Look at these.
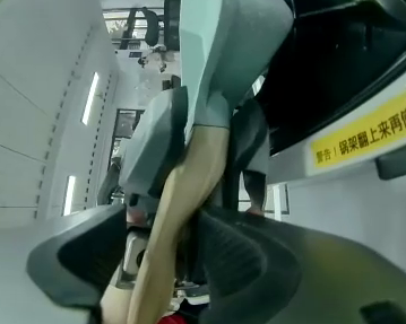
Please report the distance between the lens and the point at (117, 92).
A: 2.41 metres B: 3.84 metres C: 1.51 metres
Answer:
B
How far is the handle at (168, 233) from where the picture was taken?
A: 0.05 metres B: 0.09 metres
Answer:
B
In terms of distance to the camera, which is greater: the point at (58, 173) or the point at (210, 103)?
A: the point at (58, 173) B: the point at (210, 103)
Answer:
A
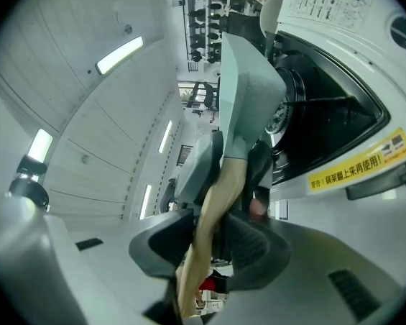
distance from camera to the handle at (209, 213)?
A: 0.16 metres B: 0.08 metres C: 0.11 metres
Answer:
B
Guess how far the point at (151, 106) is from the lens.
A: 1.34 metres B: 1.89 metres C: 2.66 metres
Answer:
C
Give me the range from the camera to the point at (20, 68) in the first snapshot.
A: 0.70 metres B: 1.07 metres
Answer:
B
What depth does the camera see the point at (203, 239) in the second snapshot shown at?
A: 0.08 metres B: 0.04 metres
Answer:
A
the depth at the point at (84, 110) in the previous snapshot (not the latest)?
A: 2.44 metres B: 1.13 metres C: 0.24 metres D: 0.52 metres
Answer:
A
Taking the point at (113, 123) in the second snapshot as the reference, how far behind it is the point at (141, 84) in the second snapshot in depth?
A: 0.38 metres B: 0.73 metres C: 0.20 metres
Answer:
A
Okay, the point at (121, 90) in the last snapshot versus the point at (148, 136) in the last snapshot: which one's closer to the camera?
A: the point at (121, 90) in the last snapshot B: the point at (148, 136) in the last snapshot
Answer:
A
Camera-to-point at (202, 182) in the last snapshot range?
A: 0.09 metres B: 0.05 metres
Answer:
A
